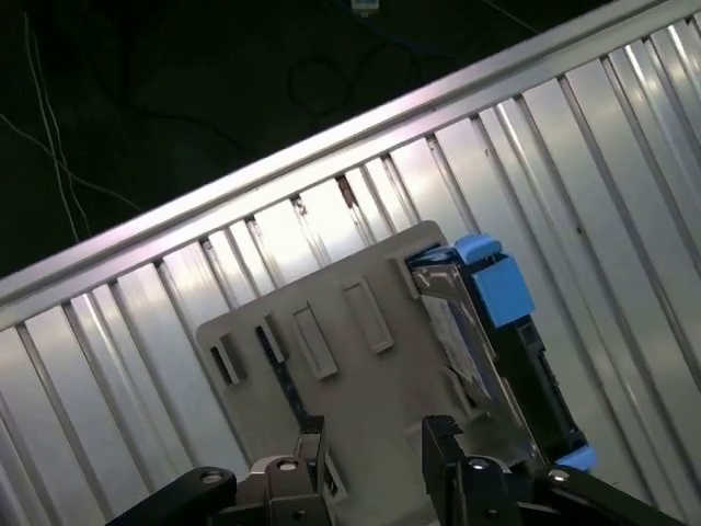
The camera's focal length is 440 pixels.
> Is the spot at pixel (x=131, y=309) in excess of 70 cm from the lens? Return a boolean.
False
> What's the length of the vector from the spot at pixel (x=417, y=295) to the spot at pixel (x=656, y=86), in cm?
It's about 27.3 cm.
> What distance is the spot at pixel (x=101, y=33) from the camera at, in cm?
I'd say 116.5 cm.
> Could you check which is nearer to the camera, the spot at pixel (x=656, y=86) or the spot at pixel (x=417, y=295)?
The spot at pixel (x=417, y=295), it seems.
> Tell me how far into the scene the spot at pixel (x=694, y=281) sits, measured from the camera. (in cm)
About 35.3 cm.
> Determine the distance from the spot at pixel (x=529, y=182) to the spot at pixel (x=418, y=376). (in cm)
I get 18.1 cm.
> Depth to the spot at pixel (x=529, y=182), please. (in cm)
It's roughly 35.4 cm from the lens.
